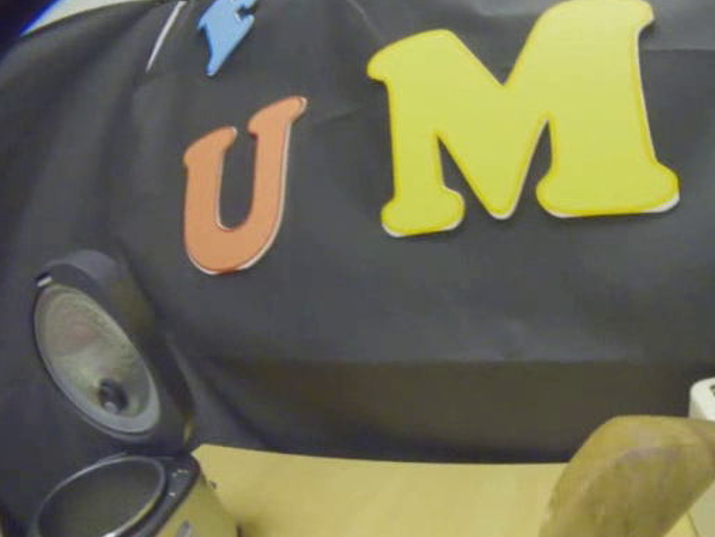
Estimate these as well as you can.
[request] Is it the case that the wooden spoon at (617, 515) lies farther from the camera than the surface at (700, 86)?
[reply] no
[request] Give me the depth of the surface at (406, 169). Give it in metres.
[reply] 0.580 metres
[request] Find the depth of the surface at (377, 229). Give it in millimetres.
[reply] 608 millimetres
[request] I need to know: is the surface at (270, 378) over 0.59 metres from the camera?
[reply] yes
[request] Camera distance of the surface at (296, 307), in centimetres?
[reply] 69.4 centimetres
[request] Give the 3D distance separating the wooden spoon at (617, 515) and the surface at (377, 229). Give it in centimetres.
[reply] 55.4 centimetres
